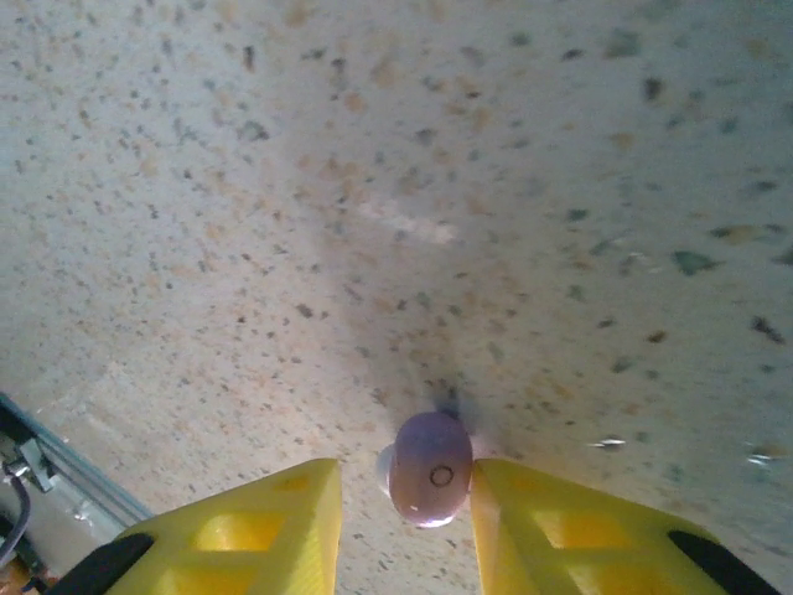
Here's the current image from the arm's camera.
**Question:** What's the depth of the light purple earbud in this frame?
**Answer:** The camera is 0.088 meters from the light purple earbud.

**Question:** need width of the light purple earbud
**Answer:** 0.015 meters, roughly.

